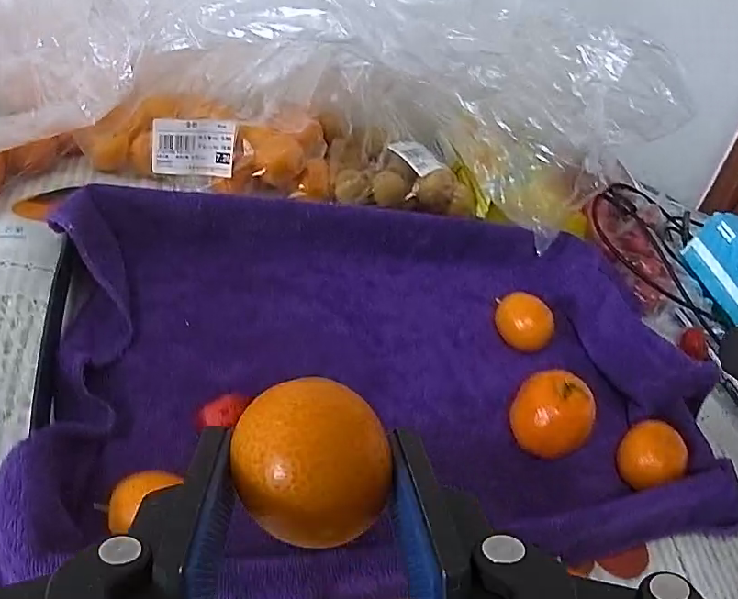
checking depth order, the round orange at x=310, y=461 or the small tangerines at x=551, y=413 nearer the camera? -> The round orange.
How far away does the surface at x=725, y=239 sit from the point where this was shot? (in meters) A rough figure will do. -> 0.42 meters.
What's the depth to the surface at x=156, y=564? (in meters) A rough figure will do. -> 0.07 meters.
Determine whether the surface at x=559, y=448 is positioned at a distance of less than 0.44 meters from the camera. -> Yep.
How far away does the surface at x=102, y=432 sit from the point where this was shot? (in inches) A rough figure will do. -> 8 inches.
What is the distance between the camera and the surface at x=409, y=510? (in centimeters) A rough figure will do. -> 9 centimeters.
